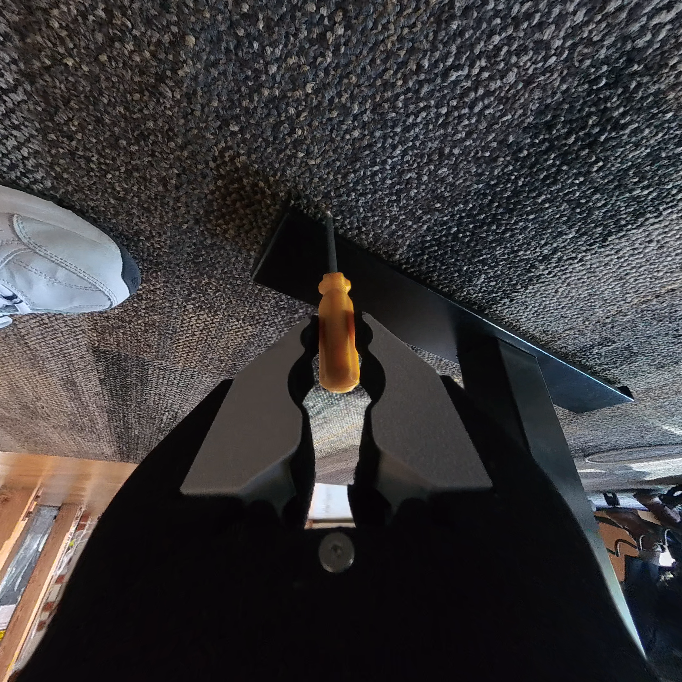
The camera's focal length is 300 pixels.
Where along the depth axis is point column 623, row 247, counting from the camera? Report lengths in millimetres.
246 mm
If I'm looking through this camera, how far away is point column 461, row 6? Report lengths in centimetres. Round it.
14 cm
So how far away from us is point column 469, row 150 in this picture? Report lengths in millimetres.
189 mm
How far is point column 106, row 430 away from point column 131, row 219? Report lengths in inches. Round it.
30 in
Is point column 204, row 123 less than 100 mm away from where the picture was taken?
no
